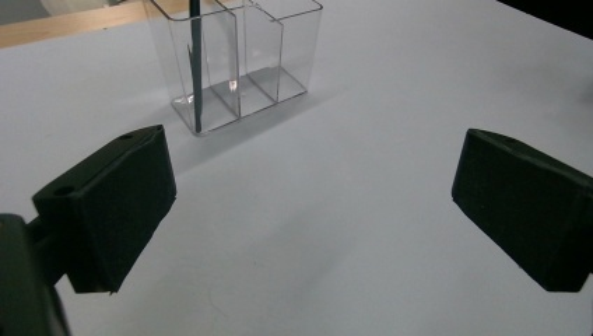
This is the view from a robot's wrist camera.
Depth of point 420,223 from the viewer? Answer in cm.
Roughly 22.7 cm from the viewpoint.
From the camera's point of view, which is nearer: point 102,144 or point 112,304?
Point 112,304 is in front.
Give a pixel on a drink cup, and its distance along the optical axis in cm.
I can't spot any drink cup.
